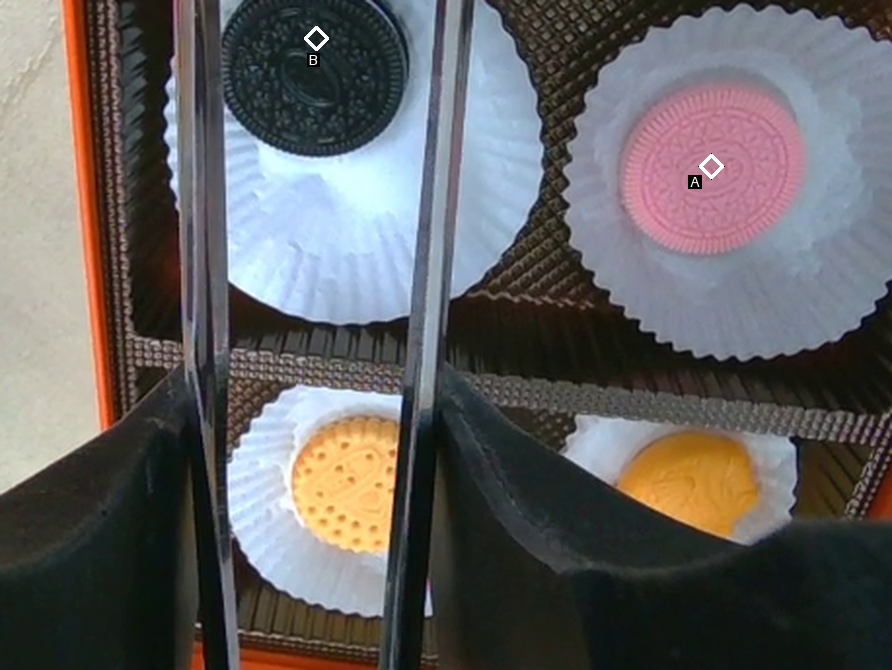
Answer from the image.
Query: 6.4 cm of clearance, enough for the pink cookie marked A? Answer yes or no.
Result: Yes
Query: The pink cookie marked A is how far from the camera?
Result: Around 21.2 cm
